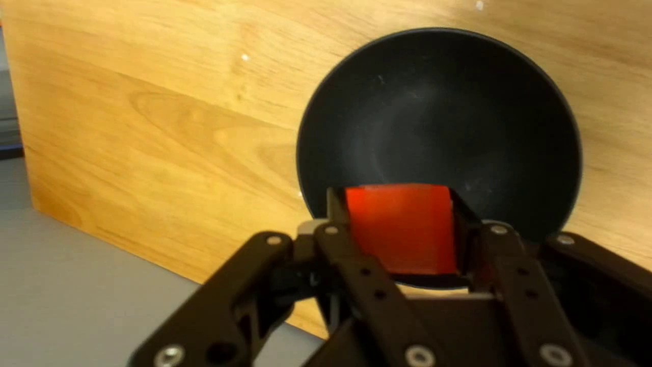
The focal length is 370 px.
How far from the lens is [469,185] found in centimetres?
28.4

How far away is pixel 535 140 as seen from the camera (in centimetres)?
23.9

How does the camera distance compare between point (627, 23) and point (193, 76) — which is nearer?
point (627, 23)

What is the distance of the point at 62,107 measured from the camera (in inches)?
16.30

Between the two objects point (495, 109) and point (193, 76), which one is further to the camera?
point (193, 76)

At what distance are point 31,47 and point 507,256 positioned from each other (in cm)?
49.8

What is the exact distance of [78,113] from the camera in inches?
16.13

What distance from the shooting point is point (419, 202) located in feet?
0.47

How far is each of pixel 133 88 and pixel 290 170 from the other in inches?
7.14

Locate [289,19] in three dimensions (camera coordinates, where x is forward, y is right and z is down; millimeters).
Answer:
(294, -30, -130)

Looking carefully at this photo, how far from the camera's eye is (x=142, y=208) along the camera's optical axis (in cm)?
42.8

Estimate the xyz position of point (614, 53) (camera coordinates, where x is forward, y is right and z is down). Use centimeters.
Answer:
(23.1, 17.7, -8.1)

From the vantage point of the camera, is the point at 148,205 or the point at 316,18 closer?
the point at 316,18

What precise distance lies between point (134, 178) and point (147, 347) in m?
0.38

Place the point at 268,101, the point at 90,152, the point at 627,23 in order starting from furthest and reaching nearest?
1. the point at 90,152
2. the point at 268,101
3. the point at 627,23

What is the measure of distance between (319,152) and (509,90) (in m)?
0.13

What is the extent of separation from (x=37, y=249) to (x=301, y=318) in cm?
33.1

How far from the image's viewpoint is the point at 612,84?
237 mm

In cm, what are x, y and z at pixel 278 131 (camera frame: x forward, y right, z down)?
(33.1, -4.3, -4.7)

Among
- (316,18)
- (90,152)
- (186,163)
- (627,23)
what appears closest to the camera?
(627,23)

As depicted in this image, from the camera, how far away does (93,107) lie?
0.40 meters

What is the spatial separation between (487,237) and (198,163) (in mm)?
315

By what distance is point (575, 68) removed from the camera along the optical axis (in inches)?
9.45
